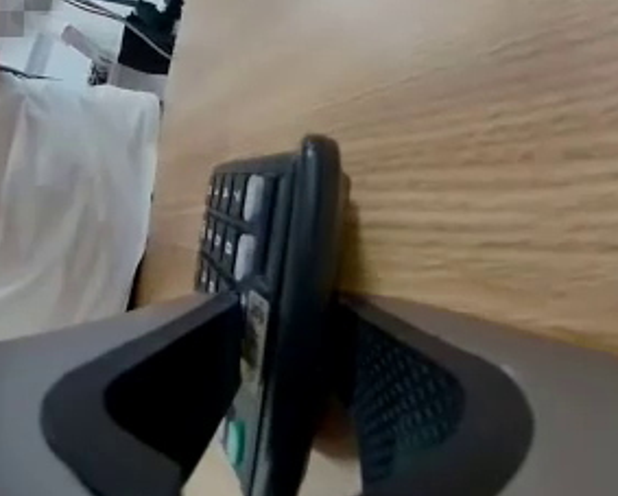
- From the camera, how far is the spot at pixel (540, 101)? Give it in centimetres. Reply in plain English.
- In camera coordinates, the spot at pixel (540, 101) has a depth of 6.3 centimetres.
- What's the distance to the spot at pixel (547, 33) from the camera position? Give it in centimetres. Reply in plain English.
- In this image, the depth of the spot at pixel (547, 33) is roughly 5.7 centimetres.
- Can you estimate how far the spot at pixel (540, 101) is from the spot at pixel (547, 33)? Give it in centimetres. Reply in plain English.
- Taking depth into account, the spot at pixel (547, 33) and the spot at pixel (540, 101) are 1.7 centimetres apart.
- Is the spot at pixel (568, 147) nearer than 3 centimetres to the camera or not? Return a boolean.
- False
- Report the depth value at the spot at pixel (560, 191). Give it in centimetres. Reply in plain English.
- The spot at pixel (560, 191) lies at roughly 6.2 centimetres from the camera.
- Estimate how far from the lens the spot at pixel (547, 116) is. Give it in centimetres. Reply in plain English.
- In this image, the depth of the spot at pixel (547, 116) is roughly 6.2 centimetres.
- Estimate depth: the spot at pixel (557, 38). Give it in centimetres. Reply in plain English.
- From where the picture was taken, the spot at pixel (557, 38) is about 5.6 centimetres away.
